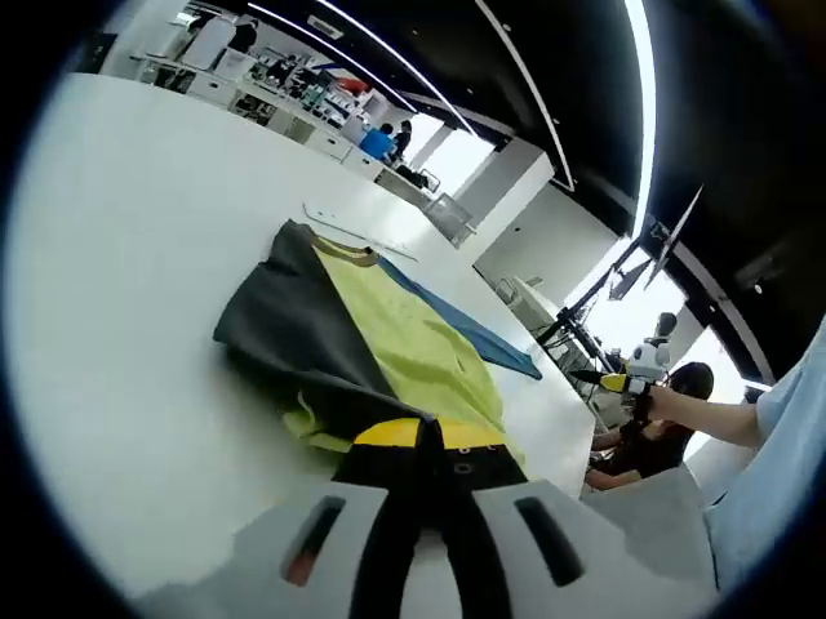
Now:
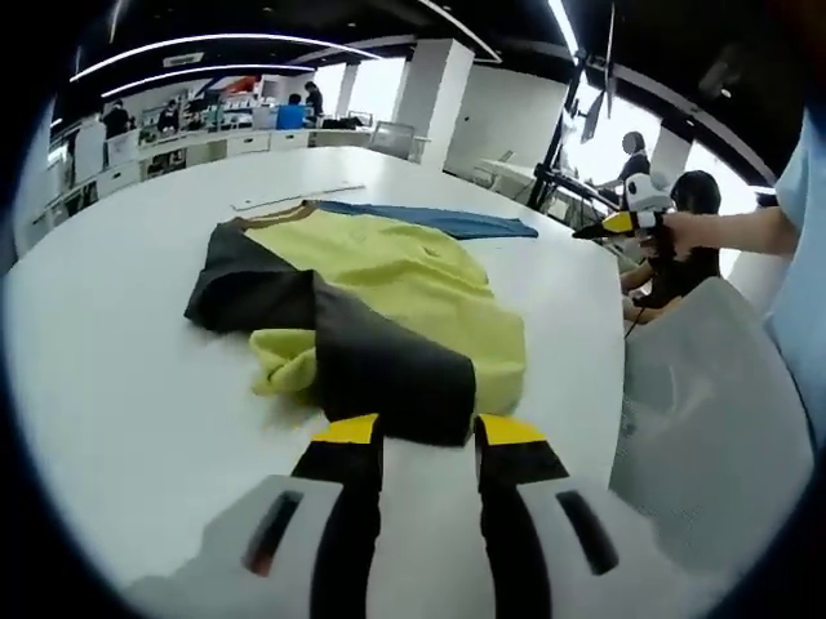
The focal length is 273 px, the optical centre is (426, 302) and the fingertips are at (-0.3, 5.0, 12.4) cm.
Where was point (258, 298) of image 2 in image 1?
[308, 339]
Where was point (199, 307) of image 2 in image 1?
[241, 316]
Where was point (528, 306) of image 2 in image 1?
[516, 444]
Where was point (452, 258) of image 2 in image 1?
[478, 381]
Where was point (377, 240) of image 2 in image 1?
[420, 329]
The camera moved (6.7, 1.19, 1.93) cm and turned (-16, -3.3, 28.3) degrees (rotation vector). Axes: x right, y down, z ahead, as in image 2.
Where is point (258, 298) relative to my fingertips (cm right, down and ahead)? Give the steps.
Same point in image 1: (308, 339)
Lens distortion: too large to triangulate
Depth by eye ~ 18.1 cm
Right of the camera ~ -12.9 cm
Down from the camera ~ -0.3 cm
From the fingertips = (right, down, depth) - fingertips = (-12.9, -0.3, 18.1) - (-0.3, 5.0, 12.4) = (-12.6, -5.3, 5.7) cm
Between the fingers? no
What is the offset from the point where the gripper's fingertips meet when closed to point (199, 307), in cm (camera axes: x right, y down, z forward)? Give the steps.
Same point in image 1: (241, 316)
Lens distortion: too large to triangulate
Depth by eye ~ 16.9 cm
Right of the camera ~ -19.0 cm
Down from the camera ~ 0.5 cm
From the fingertips = (right, down, depth) - fingertips = (-19.0, 0.5, 16.9) - (-0.3, 5.0, 12.4) = (-18.7, -4.5, 4.5) cm
Between the fingers? no
